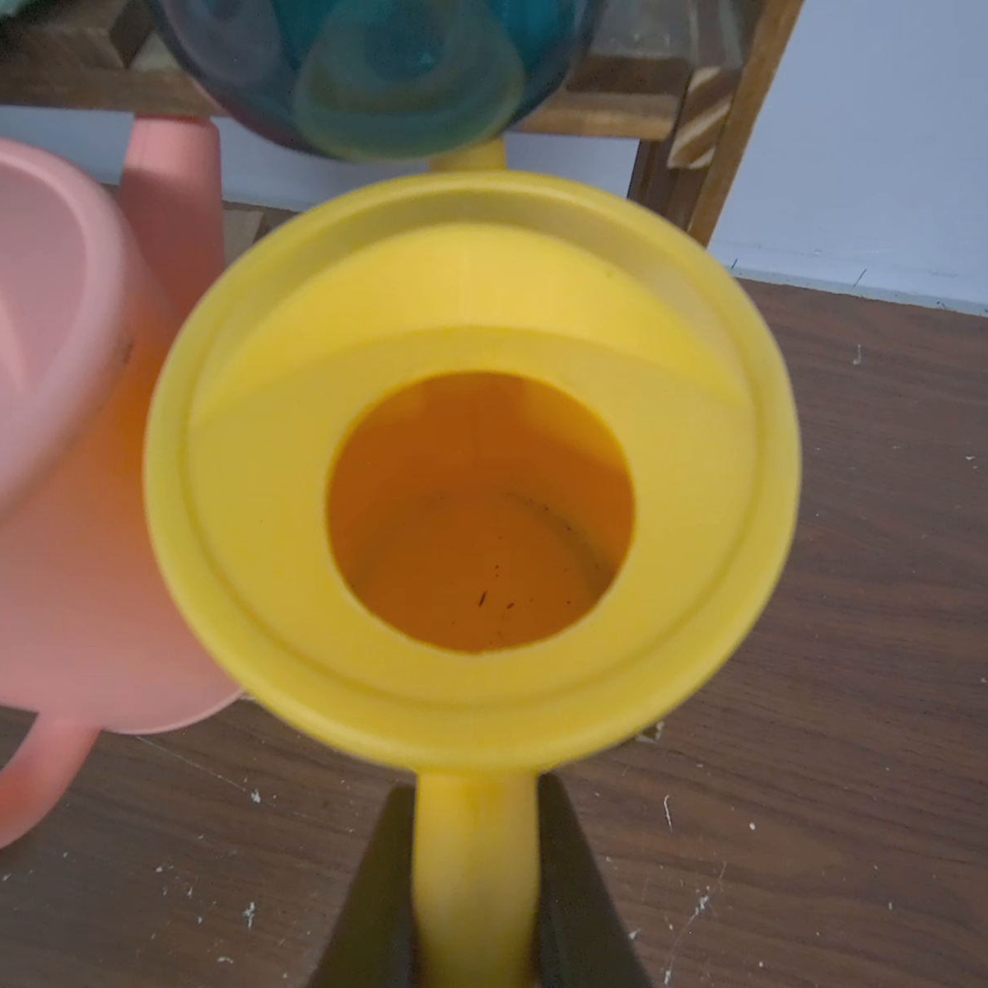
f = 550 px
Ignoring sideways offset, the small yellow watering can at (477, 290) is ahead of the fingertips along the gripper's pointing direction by 3 cm.
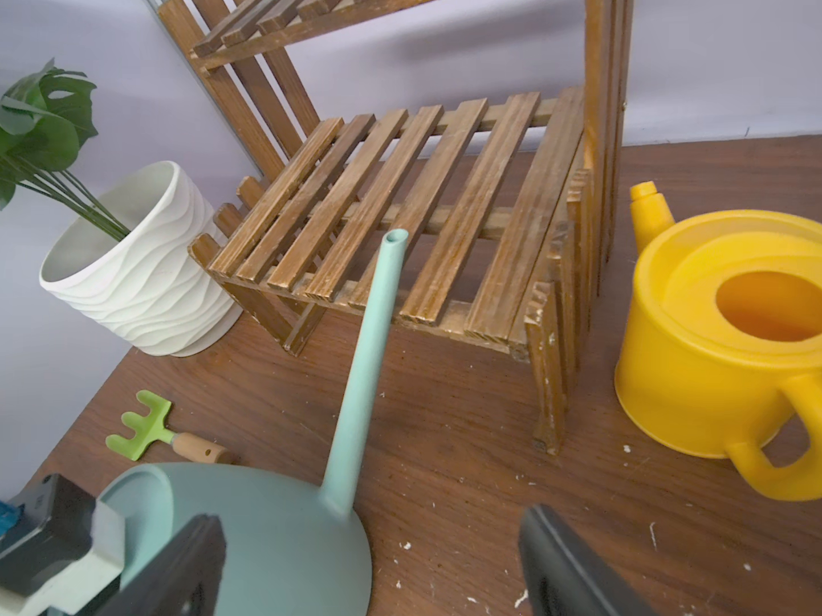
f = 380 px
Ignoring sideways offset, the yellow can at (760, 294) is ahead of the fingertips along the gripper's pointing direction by 12 cm.
